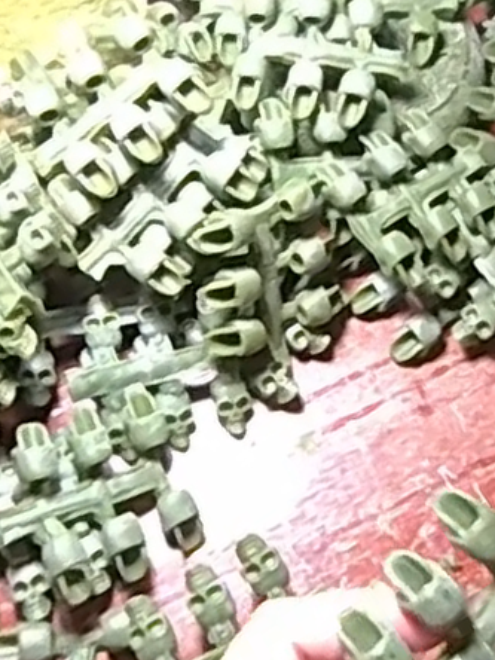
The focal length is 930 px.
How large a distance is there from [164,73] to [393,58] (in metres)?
0.09

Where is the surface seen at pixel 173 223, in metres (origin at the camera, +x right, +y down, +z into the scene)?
(-0.025, -0.037, 0.316)

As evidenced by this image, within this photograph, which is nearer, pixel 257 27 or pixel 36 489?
pixel 36 489

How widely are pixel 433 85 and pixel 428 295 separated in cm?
8.6

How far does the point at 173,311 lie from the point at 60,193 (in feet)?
0.19

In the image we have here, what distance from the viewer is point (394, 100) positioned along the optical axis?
1.185 ft

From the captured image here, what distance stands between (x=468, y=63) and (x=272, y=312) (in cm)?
13.5

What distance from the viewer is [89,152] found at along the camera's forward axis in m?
0.31

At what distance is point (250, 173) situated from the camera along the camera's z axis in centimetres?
33.0

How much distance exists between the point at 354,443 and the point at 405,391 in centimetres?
2.8

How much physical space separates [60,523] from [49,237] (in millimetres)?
92

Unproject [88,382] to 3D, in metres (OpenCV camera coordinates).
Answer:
(-0.056, 0.018, 0.330)

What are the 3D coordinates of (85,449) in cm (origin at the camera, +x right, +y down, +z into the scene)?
(-5.4, 3.9, 31.8)

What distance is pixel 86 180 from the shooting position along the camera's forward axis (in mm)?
306

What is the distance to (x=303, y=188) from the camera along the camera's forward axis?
1.057 ft

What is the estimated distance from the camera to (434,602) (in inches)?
9.20

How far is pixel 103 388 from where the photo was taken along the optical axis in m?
0.33

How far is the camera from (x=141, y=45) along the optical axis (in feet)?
1.03

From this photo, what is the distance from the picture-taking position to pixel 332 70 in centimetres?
34.1
